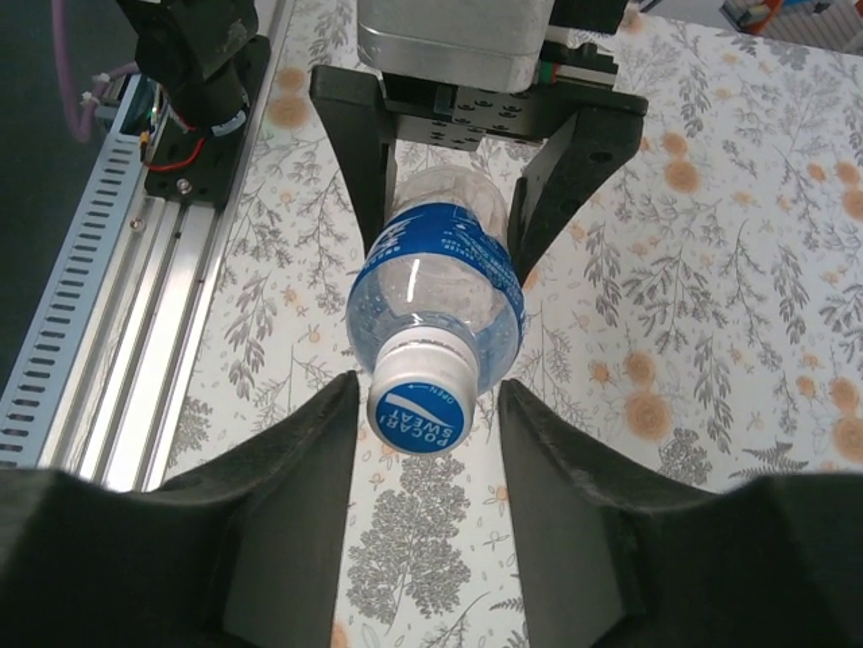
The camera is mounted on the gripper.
The gap from the gripper tips to the cap is around 0.4 inches.
The gap from the gripper tips to the blue label at pixel (418,415) is around 0.4 inches.
The separation between the fingertips and the Pocari Sweat bottle measures 1.2 inches.
